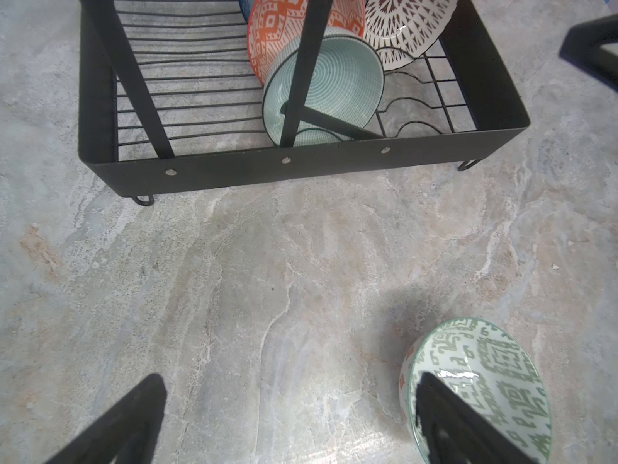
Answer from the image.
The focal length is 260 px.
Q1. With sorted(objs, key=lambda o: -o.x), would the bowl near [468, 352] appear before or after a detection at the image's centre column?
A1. before

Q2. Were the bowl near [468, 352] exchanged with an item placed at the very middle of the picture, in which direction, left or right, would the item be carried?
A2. right

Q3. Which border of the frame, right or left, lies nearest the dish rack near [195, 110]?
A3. left

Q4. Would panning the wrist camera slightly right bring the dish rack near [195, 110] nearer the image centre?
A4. no

